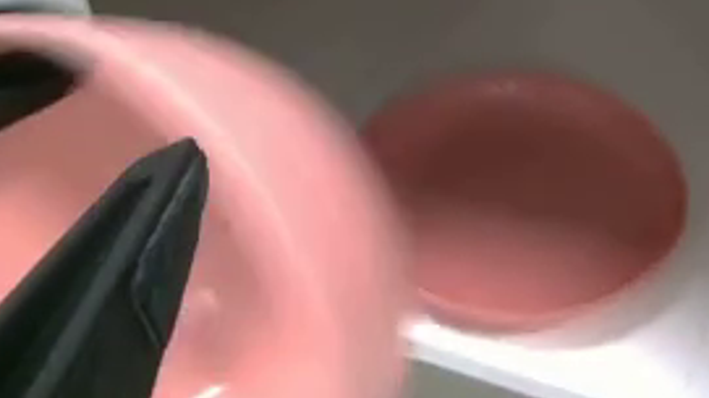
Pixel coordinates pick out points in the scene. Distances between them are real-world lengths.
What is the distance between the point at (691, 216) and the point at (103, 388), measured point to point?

34.0 centimetres

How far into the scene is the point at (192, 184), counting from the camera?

12.0 centimetres

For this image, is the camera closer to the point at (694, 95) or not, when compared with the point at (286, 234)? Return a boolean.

false

